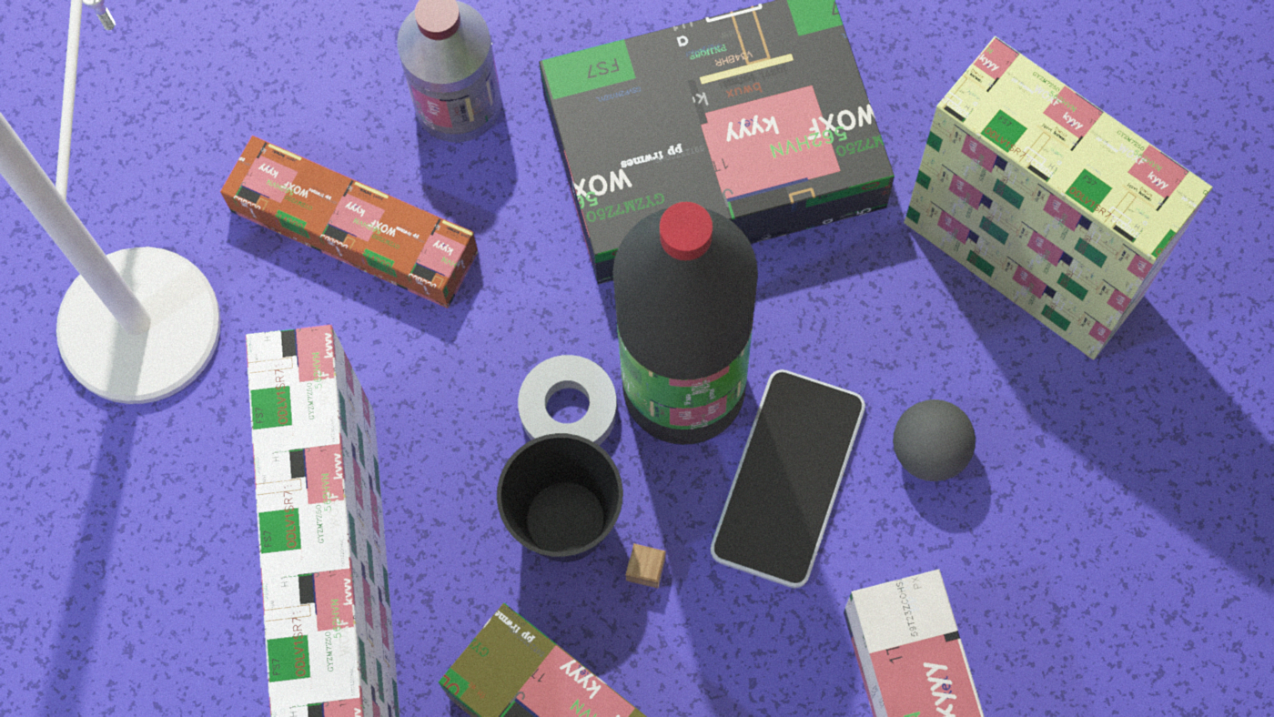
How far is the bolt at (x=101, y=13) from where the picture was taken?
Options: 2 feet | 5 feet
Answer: 5 feet
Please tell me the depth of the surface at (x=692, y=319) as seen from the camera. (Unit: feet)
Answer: 4 feet
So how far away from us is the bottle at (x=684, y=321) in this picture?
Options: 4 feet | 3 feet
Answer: 4 feet
